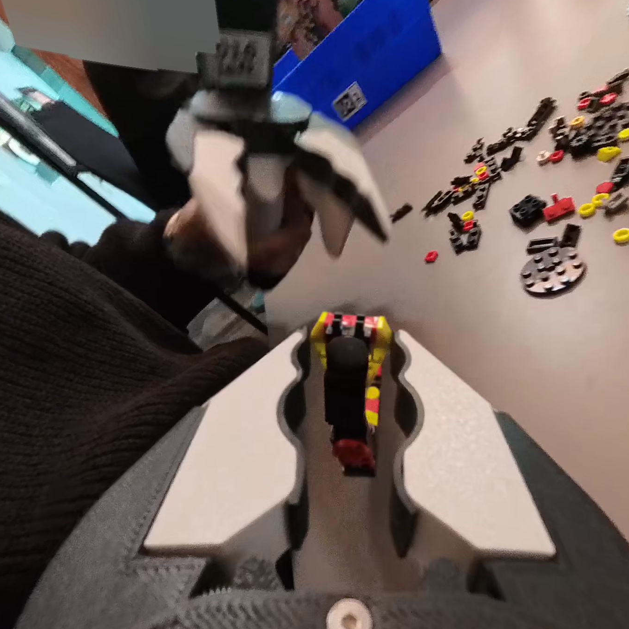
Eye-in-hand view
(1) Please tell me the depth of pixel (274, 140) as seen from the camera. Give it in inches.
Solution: Approx. 9.9 in.
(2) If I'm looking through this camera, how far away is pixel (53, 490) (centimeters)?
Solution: Approx. 17.3 cm.
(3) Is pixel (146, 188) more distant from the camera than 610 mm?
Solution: Yes.
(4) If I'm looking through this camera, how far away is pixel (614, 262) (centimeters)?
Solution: Approx. 18.0 cm.
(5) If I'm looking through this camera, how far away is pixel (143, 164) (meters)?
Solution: Approx. 1.229 m.
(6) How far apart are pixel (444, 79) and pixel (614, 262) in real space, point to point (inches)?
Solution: Approx. 15.1 in.
